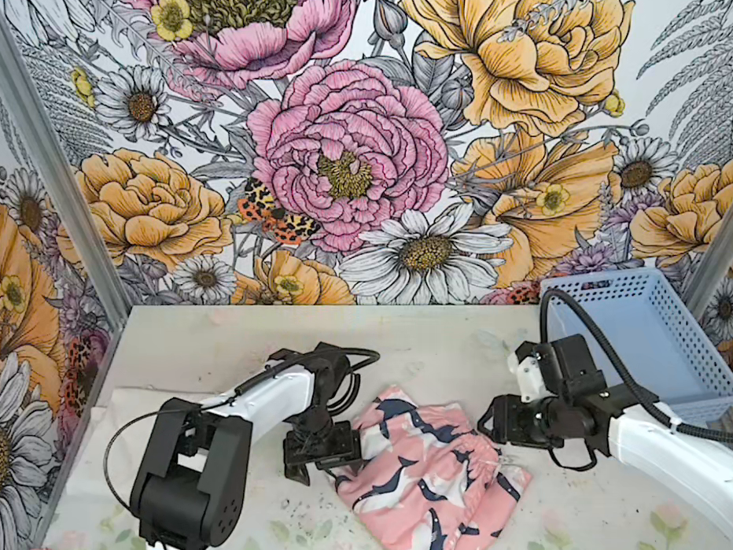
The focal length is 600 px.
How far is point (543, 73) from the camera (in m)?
0.911
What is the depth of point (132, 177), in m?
1.038
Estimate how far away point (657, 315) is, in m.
1.211
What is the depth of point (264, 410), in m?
0.648
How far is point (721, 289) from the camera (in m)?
1.176
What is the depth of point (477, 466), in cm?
95.2
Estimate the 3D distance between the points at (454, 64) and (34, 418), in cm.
86.8
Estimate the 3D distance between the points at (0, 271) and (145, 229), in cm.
29.6
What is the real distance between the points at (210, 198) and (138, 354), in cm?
34.1
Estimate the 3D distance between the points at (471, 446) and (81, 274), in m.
0.791
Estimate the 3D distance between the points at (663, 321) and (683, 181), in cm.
27.7
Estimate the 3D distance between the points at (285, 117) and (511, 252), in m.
0.492
